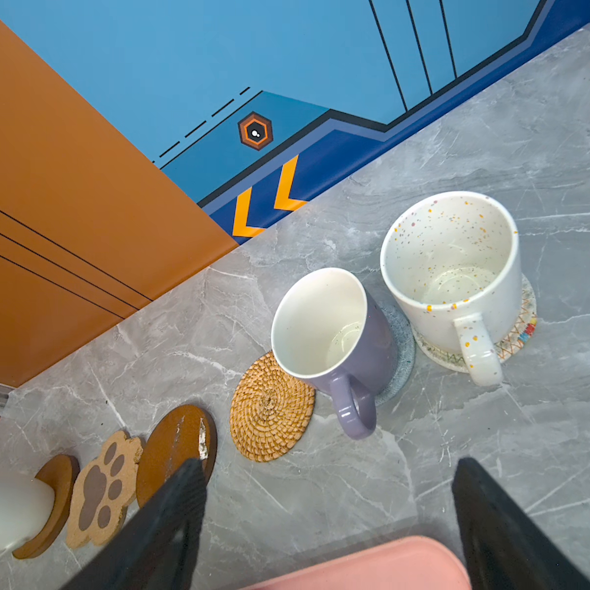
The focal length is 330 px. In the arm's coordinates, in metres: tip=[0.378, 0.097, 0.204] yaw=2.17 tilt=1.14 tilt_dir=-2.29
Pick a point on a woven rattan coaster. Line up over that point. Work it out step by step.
Woven rattan coaster: at (272, 408)
Where the gripper would land: (462, 508)
Offset right in the picture ≈ -0.172 m
Offset up in the picture ≈ 0.087 m
Picture right, in the arm's axes = (cos(yaw), sin(yaw)) = (cos(2.17), sin(2.17)) = (-0.564, 0.826)
Picture up, in the arm's axes = (-sin(yaw), cos(yaw)) = (-0.826, -0.564)
Move = offset right · picture right + offset up · picture up = -0.172 · (-0.564, 0.826) + 0.087 · (-0.826, -0.564) = (0.025, -0.191) m
Target = tip + move = (0.378, 0.097) + (0.025, -0.191) = (0.403, -0.094) m
Distance to move = √(0.025² + (-0.191)²) = 0.193 m
Lined up already (within 0.02 m)? 0.193 ≥ 0.02, so no
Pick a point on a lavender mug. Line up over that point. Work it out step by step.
Lavender mug: at (333, 332)
Where the gripper would land: (462, 508)
Offset right in the picture ≈ -0.090 m
Offset up in the picture ≈ 0.141 m
Picture right, in the arm's axes = (cos(yaw), sin(yaw)) = (cos(2.17), sin(2.17)) = (-0.564, 0.826)
Picture up, in the arm's axes = (-sin(yaw), cos(yaw)) = (-0.826, -0.564)
Move = offset right · picture right + offset up · picture up = -0.090 · (-0.564, 0.826) + 0.141 · (-0.826, -0.564) = (-0.066, -0.154) m
Target = tip + move = (0.378, 0.097) + (-0.066, -0.154) = (0.312, -0.057) m
Distance to move = √((-0.066)² + (-0.154)²) = 0.168 m
Lined up already (within 0.02 m)? 0.168 ≥ 0.02, so no
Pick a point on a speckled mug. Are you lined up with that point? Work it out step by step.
Speckled mug: at (450, 271)
Where the gripper would land: (462, 508)
Offset right in the picture ≈ 0.030 m (measured in the arm's xy plane; from this camera angle, the point appears left of the landing spot)
Offset up in the picture ≈ 0.173 m
Picture right, in the arm's axes = (cos(yaw), sin(yaw)) = (cos(2.17), sin(2.17)) = (-0.564, 0.826)
Picture up, in the arm's axes = (-sin(yaw), cos(yaw)) = (-0.826, -0.564)
Move = offset right · picture right + offset up · picture up = 0.030 · (-0.564, 0.826) + 0.173 · (-0.826, -0.564) = (-0.160, -0.073) m
Target = tip + move = (0.378, 0.097) + (-0.160, -0.073) = (0.218, 0.024) m
Distance to move = √((-0.160)² + (-0.073)²) = 0.176 m
Lined up (within 0.02 m)? 0.176 ≥ 0.02, so no
